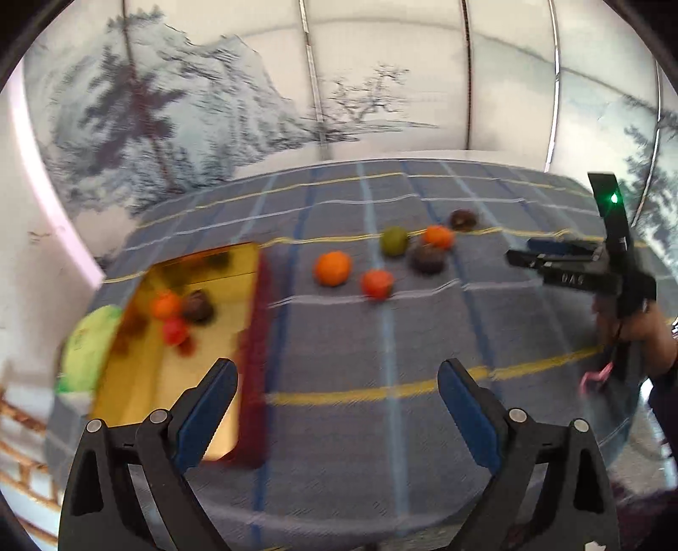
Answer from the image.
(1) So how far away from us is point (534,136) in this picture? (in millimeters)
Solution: ~673 mm
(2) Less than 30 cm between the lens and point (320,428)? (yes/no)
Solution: yes
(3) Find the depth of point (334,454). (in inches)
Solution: ~6.6 in
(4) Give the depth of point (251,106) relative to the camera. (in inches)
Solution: ~22.5 in
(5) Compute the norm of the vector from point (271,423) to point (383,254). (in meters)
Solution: ~0.233 m
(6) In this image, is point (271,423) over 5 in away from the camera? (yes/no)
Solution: yes
